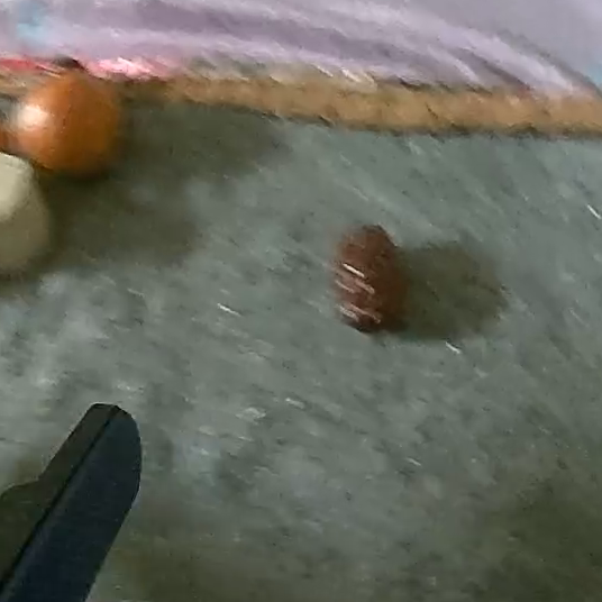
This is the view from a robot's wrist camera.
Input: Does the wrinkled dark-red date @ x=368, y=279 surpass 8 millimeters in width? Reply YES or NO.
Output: YES
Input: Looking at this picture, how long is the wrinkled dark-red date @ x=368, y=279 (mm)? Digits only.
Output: 27
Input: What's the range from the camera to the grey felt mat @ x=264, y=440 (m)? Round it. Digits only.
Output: 0.15
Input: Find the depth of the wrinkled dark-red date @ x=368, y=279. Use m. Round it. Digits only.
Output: 0.16
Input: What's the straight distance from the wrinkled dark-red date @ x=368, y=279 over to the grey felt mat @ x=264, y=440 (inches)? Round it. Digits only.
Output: 2
